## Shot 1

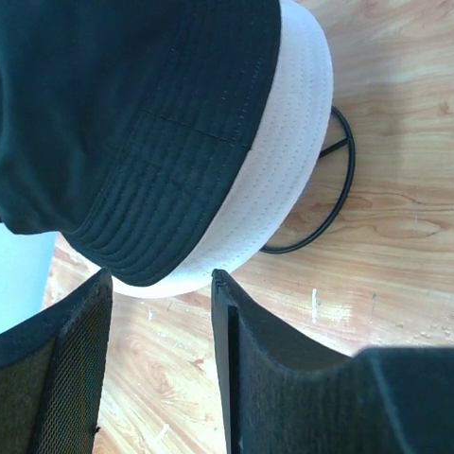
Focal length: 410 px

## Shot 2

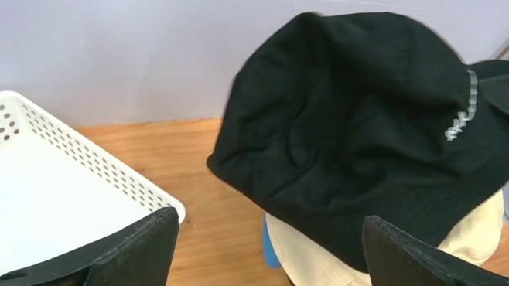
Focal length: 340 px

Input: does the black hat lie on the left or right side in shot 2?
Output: Right
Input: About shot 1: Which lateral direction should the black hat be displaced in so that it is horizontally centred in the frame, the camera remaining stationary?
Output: Right
